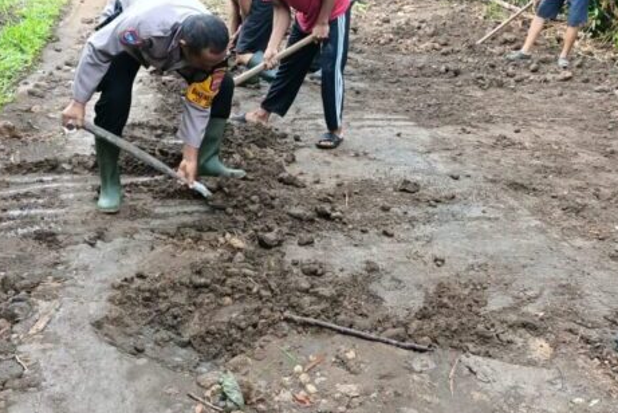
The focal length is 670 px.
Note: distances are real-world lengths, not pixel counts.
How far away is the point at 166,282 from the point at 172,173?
637mm

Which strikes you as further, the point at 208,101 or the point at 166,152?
the point at 166,152

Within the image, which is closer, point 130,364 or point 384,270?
point 130,364

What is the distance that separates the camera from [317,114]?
5118mm

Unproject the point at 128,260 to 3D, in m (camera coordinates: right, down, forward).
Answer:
(-0.80, 0.24, 2.99)

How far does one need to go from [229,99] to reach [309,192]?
0.68 metres

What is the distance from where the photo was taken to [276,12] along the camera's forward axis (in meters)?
4.23

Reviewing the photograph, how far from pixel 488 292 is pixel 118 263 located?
1.64 metres

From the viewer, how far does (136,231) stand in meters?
3.24

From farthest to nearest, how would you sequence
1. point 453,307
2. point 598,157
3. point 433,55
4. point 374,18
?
1. point 374,18
2. point 433,55
3. point 598,157
4. point 453,307

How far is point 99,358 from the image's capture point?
2.41 m

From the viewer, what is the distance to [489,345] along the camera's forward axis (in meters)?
2.59

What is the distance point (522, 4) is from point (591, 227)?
5.52 m

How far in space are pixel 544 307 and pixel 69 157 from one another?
2820 mm

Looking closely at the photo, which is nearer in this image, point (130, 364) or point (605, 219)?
point (130, 364)

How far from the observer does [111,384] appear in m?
2.29

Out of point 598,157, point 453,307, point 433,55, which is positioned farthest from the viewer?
point 433,55

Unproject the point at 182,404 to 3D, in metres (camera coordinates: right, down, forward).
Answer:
(-0.42, 0.66, 2.23)

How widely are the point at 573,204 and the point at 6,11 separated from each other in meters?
7.25

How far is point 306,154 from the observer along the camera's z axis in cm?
432

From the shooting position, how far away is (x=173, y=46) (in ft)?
9.43

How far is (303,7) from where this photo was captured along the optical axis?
13.3 ft

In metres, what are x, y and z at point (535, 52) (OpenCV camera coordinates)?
(2.31, -1.56, 6.83)
